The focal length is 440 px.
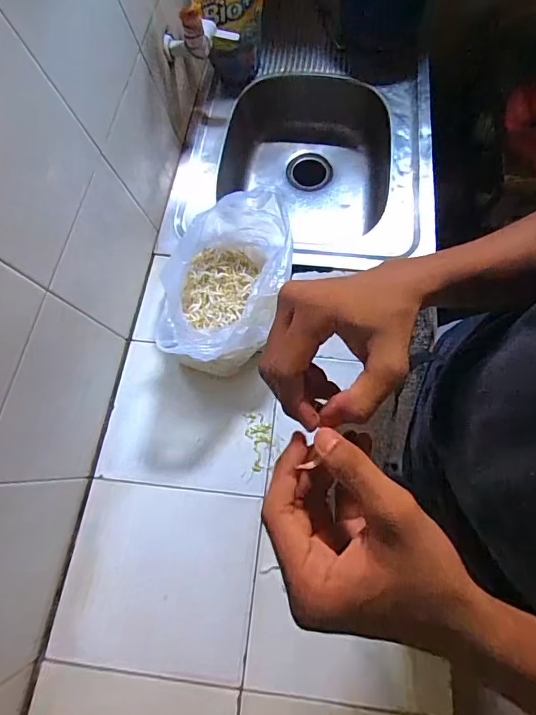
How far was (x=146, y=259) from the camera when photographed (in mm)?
763

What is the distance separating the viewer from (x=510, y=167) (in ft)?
2.994

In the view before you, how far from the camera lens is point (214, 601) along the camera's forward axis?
2.292 feet

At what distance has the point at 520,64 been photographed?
34.38 inches

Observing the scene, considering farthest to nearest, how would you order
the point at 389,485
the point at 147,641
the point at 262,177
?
1. the point at 262,177
2. the point at 147,641
3. the point at 389,485

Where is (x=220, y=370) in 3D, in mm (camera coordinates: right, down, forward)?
(-71, 7, 738)

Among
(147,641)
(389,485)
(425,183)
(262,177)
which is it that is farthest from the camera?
(262,177)

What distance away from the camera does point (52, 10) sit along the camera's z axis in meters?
0.484

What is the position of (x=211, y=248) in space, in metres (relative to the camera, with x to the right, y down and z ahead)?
(-0.094, -0.188, 0.731)

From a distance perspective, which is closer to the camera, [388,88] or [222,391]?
[222,391]

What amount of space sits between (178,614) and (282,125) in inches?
37.26

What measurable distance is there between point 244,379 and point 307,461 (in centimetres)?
43.8

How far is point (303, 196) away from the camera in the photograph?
99.0 centimetres

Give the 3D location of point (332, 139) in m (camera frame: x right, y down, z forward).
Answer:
(0.167, -0.568, 1.039)

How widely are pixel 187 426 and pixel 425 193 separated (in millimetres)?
616

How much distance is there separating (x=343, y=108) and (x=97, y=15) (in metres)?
0.618

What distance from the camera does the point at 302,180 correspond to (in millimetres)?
1035

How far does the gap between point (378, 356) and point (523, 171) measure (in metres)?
0.916

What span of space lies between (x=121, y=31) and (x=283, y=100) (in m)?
0.462

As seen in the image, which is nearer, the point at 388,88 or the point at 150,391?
the point at 150,391

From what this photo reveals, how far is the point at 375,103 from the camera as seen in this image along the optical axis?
36.99 inches

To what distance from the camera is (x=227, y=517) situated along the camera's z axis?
711 mm

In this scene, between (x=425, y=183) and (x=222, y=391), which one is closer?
(x=222, y=391)
